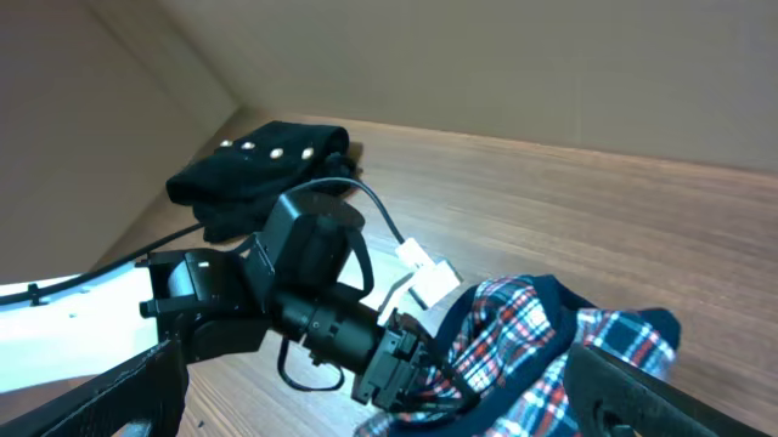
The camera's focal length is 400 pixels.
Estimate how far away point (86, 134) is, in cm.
78.7
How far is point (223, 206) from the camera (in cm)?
67.0
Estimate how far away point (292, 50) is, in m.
0.689
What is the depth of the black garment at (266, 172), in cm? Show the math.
True size: about 30.2 cm
Endpoints: (194, 214), (344, 128)
Apparent size = sqrt((344 - 194)^2 + (214 - 128)^2) = 173 px
Depth = focal length * true size / apparent size = 400 * 30.2 / 173 = 69.8 cm
